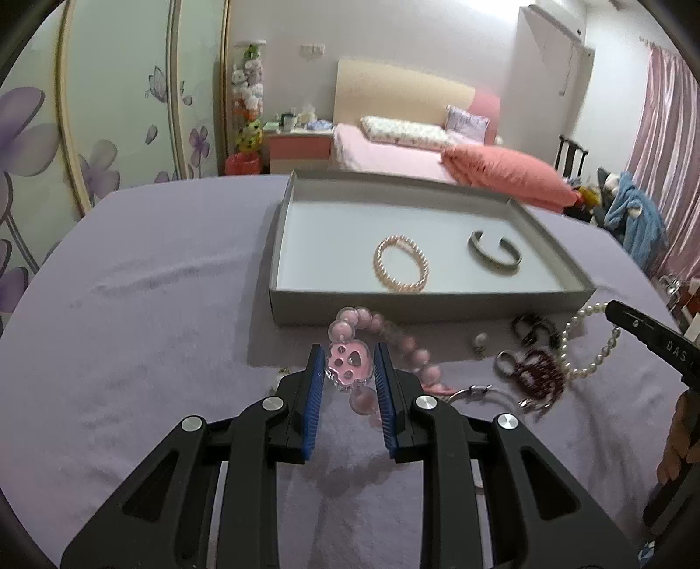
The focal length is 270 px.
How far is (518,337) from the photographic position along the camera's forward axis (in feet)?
0.623

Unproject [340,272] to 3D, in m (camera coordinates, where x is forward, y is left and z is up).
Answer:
(0.222, 0.007, 0.009)

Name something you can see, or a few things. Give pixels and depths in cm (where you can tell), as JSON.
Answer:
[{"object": "purple bedspread", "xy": [153, 272], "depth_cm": 19.8}, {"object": "pink bracelet", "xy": [350, 363]}, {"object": "tray", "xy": [429, 306], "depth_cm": 17.5}]

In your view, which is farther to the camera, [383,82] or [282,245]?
[383,82]

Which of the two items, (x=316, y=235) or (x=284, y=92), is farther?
(x=284, y=92)

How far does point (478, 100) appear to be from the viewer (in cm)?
172.5

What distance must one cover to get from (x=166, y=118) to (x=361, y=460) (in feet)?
4.927

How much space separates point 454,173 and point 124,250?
4.911 feet

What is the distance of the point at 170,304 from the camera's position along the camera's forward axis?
6.96 inches

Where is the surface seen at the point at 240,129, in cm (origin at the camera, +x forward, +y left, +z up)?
(166.2, 81.6, 115.4)

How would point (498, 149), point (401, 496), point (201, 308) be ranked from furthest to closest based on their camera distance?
point (498, 149) > point (201, 308) > point (401, 496)

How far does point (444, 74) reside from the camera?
1.624 meters

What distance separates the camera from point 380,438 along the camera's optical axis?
130mm

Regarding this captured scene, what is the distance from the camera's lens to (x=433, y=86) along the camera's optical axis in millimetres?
1654

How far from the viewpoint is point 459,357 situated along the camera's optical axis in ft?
0.571

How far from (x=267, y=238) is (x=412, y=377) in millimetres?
201

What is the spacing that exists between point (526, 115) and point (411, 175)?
192.5cm

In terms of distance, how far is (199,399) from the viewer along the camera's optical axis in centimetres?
13.1
